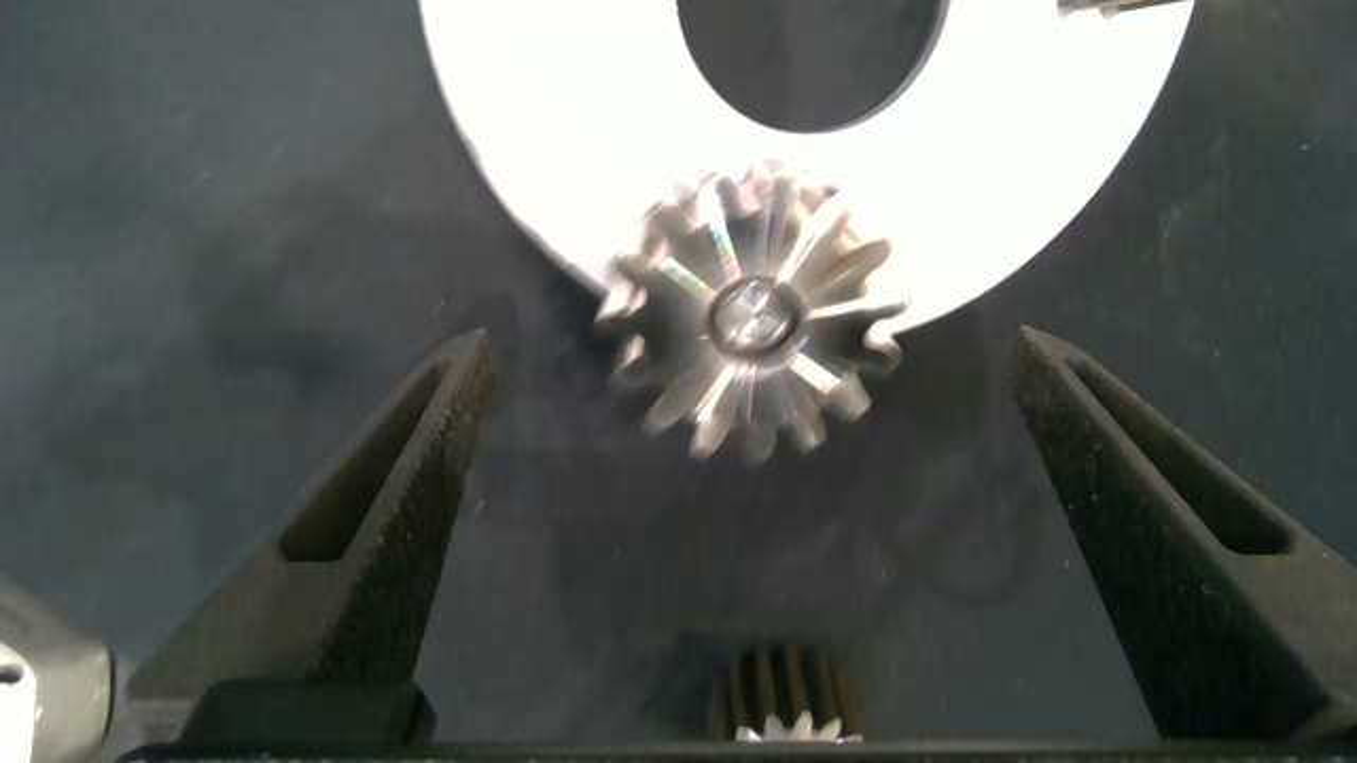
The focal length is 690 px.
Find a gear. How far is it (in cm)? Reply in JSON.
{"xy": [743, 314], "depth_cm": 11.0}
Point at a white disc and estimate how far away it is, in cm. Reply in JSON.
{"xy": [967, 170], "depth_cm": 13.8}
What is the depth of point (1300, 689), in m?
0.064
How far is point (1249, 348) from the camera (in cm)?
15.8
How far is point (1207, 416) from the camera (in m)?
0.164
